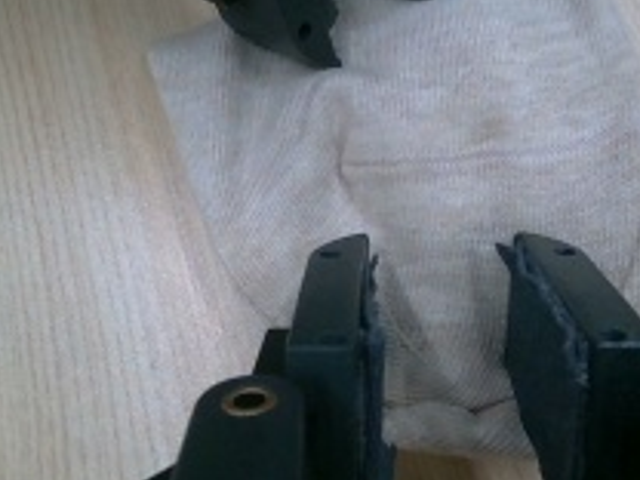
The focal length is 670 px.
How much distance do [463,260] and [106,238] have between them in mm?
73

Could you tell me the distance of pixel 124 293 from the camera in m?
0.13

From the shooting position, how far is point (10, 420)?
0.12 metres

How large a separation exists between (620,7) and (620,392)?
4.12 inches

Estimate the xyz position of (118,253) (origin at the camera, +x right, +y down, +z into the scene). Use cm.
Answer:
(-3.8, 0.3, 13.3)

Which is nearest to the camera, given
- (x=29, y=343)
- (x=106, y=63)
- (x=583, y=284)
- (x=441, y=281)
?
(x=583, y=284)

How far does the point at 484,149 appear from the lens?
0.10 meters

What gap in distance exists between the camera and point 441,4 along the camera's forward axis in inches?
4.81

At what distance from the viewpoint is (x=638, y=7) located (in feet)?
0.45

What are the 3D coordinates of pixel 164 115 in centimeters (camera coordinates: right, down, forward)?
(-3.2, -2.6, 14.4)

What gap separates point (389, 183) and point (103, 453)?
6.8cm

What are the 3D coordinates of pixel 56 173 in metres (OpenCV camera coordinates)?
(-0.053, -0.014, 0.143)

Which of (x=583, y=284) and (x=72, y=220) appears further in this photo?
(x=72, y=220)

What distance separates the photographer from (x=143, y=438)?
11.9 cm

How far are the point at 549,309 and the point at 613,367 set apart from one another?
11mm

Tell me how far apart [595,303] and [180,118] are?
3.75 inches

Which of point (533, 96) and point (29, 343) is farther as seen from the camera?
point (29, 343)

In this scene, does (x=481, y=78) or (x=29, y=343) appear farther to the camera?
(x=29, y=343)

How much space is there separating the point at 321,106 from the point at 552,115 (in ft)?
0.12

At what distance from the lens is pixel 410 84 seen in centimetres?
10.9

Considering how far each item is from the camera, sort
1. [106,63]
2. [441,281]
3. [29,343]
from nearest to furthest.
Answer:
[441,281] < [29,343] < [106,63]

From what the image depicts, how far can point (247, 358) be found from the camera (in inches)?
4.74

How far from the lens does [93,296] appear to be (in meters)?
0.13
